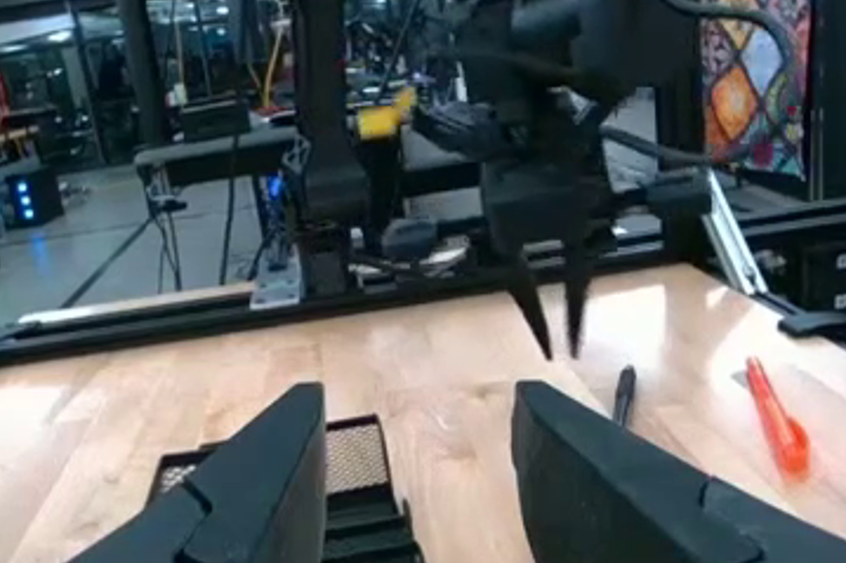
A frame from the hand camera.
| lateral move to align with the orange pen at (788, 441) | 9 inches to the right. |
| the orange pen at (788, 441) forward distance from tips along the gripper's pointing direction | 11 inches. |
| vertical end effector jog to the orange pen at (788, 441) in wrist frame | 7 inches down. |
